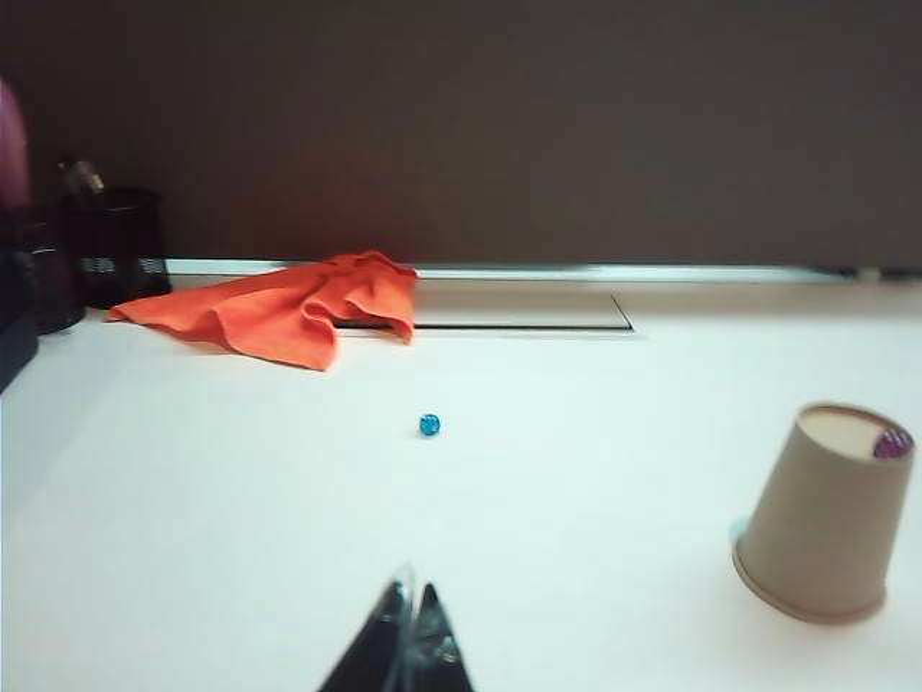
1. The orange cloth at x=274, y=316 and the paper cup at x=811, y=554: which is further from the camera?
the orange cloth
